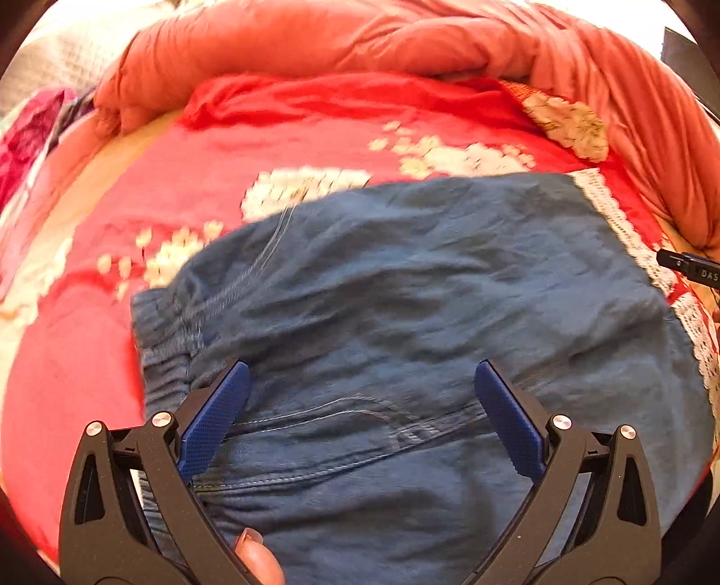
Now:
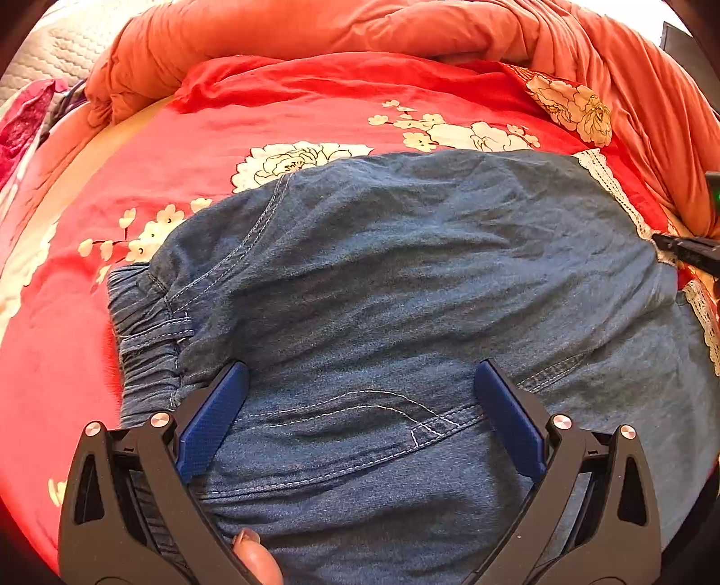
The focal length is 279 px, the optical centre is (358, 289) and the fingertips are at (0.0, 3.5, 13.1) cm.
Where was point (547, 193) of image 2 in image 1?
[535, 215]
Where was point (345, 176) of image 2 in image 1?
[342, 209]
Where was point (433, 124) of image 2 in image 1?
[429, 148]
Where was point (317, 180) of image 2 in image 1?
[318, 213]
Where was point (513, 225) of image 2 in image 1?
[497, 249]
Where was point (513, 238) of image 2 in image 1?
[495, 262]
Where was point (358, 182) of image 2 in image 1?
[354, 216]
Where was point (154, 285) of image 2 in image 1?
[172, 307]
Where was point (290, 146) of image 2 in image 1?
[294, 172]
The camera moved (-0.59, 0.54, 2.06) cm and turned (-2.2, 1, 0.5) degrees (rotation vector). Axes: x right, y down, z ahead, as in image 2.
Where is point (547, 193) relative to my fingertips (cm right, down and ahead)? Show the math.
Match in image 1: (535, 215)
Lens distortion: too large to triangulate
Depth ≈ 17.7 cm
Right of the camera ≈ 15.2 cm
Down from the camera ≈ -7.7 cm
From the fingertips = (right, down, depth) − fingertips = (15.2, -7.7, 17.7) − (0.0, 3.5, 13.1) = (15.2, -11.2, 4.6) cm
Is that point where the fingertips would close? no
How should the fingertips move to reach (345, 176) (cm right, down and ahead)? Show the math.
Match in image 1: (342, 209)
Lens distortion: too large to triangulate
Depth ≈ 14.1 cm
Right of the camera ≈ -0.7 cm
Down from the camera ≈ -6.1 cm
From the fingertips = (right, down, depth) − fingertips = (-0.7, -6.1, 14.1) − (0.0, 3.5, 13.1) = (-0.7, -9.6, 1.0) cm
Is that point where the fingertips would close? no
